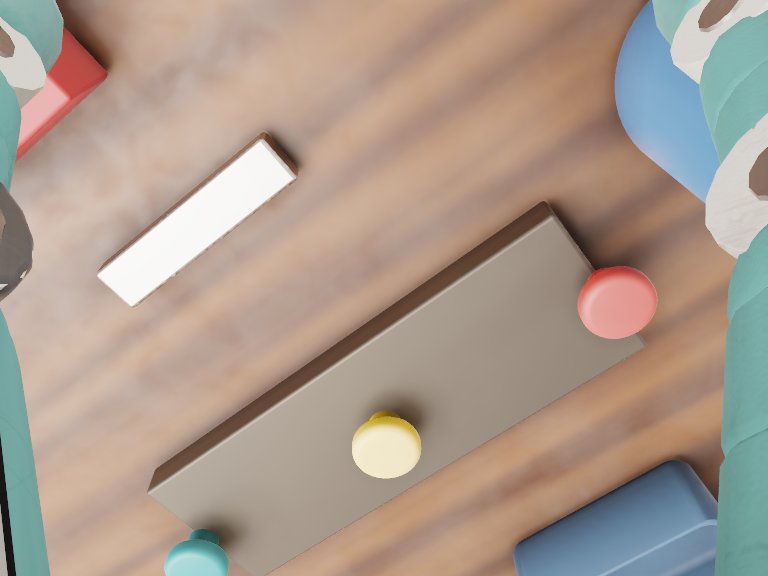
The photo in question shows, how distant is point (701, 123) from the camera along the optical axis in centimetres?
22.4

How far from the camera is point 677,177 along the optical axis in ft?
0.876

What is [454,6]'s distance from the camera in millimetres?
289

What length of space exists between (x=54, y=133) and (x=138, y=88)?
0.044 m

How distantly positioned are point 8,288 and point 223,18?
0.254 metres

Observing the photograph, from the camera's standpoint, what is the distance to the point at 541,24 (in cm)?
29.4

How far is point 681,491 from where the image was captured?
383 mm

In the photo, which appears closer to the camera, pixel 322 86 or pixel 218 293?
pixel 322 86

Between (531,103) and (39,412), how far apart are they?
0.978ft

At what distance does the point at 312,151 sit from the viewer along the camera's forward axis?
316mm

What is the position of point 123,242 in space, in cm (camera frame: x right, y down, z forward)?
(-12.3, -2.2, 33.3)

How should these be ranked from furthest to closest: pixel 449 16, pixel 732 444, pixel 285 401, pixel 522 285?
1. pixel 285 401
2. pixel 522 285
3. pixel 449 16
4. pixel 732 444

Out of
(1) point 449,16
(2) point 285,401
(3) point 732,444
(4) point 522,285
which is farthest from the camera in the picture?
(2) point 285,401

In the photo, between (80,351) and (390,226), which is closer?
(390,226)

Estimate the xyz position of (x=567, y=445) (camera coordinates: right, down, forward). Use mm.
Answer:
(104, 90, 400)

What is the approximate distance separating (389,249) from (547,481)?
177 millimetres

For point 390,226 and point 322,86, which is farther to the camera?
point 390,226

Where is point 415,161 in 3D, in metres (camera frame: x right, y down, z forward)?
(0.014, -0.057, 0.319)

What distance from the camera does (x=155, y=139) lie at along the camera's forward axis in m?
0.311

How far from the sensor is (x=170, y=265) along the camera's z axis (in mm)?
325

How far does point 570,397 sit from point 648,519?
7.9 centimetres

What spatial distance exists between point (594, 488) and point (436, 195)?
0.689 ft

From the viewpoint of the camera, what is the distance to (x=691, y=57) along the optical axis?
8.6cm
